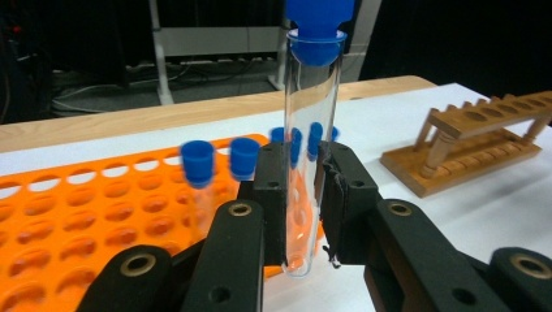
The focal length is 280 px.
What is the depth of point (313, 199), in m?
0.09
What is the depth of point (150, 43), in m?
1.94
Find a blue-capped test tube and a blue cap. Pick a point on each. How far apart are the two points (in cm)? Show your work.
Blue-capped test tube: pixel (315, 40), depth ~ 6.6 cm
Blue cap: pixel (198, 150), depth ~ 13.1 cm
Gap across the image ~ 5.1 cm
Depth gap = 13.1 - 6.6 = 6.5 cm
Total distance = sqrt(gap across the image**2 + depth gap**2) = sqrt(5.1**2 + 6.5**2) = 8.3 cm
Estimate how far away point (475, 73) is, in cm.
107.8
